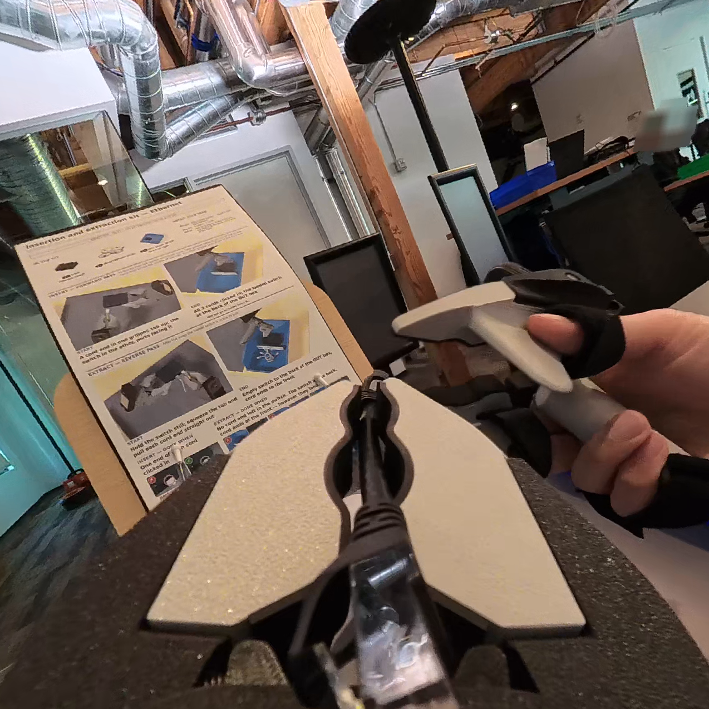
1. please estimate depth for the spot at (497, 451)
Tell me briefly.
From the viewpoint of this photo, the spot at (497, 451) is 0.095 meters away.
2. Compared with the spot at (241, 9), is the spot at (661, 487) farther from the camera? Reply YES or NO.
NO
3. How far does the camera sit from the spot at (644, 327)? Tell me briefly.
The spot at (644, 327) has a depth from the camera of 0.196 meters.
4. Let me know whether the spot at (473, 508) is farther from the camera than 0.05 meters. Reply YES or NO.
YES
